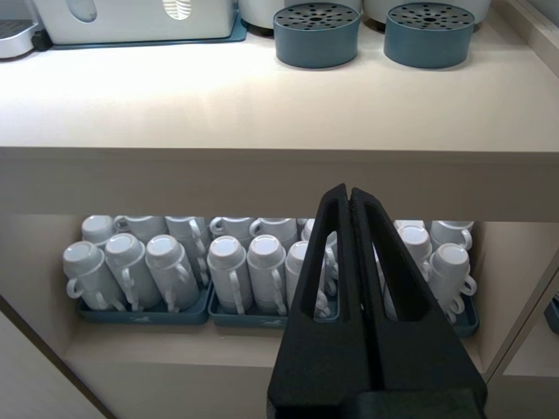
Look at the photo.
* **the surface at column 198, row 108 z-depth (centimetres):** 49.0
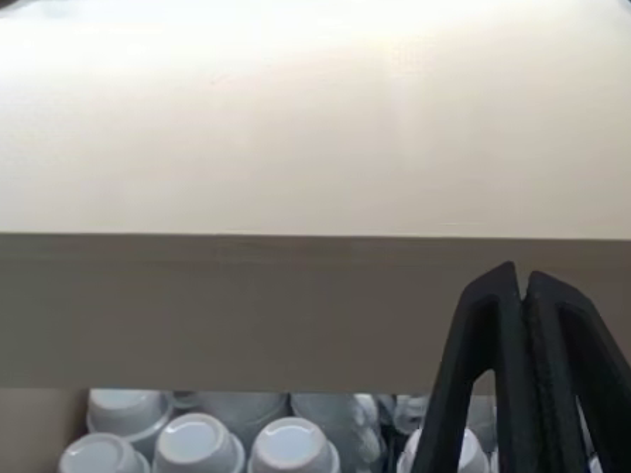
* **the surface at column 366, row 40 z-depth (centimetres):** 53.9
